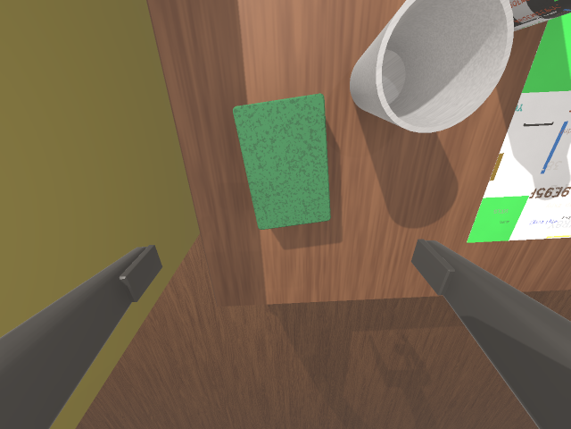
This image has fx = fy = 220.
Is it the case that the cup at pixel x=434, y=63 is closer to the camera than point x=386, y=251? Yep
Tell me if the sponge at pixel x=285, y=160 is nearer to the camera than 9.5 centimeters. Nope
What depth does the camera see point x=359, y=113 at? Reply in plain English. From the lens, point x=359, y=113 is about 19.7 centimeters away.
